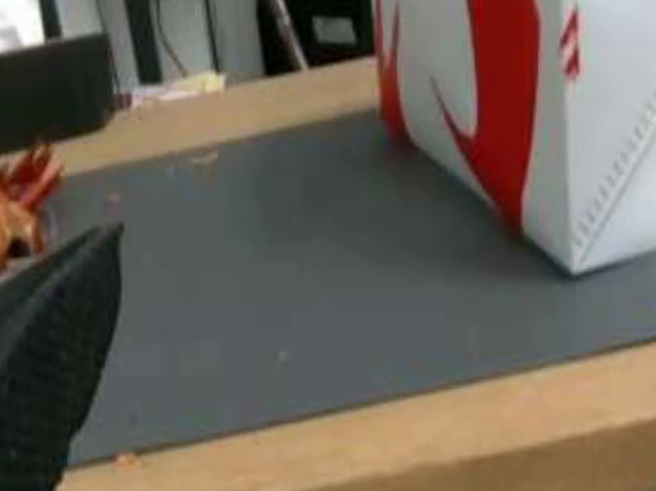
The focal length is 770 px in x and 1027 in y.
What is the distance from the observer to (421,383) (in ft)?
0.899

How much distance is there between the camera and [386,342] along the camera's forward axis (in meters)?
0.304

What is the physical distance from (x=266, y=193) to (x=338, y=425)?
25.4 centimetres

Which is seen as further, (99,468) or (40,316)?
(99,468)

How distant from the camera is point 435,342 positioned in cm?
29.6

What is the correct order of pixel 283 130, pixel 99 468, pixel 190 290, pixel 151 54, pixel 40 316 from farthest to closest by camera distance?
1. pixel 151 54
2. pixel 283 130
3. pixel 190 290
4. pixel 99 468
5. pixel 40 316

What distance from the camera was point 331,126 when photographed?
2.052 feet

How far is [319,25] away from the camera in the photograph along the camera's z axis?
9.228 feet

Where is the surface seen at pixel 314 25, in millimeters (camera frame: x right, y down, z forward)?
(-46, -613, 2815)

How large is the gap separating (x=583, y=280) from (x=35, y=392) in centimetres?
26.2

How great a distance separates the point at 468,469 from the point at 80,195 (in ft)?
1.457

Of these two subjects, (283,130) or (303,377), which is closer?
(303,377)

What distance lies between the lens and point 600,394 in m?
0.244

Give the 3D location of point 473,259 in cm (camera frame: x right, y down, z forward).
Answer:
(6.8, 0.5, 35.2)

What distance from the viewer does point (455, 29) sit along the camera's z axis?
392 millimetres

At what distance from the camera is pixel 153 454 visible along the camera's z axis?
0.275 meters

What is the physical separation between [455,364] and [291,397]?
62mm

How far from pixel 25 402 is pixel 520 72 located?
0.912 ft

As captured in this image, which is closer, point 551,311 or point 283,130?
point 551,311

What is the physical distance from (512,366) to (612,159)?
8.9 cm

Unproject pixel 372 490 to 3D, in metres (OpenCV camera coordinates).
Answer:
(0.014, 0.057, 0.237)

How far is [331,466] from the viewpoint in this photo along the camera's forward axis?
0.245 metres

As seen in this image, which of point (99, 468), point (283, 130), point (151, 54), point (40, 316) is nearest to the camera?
point (40, 316)
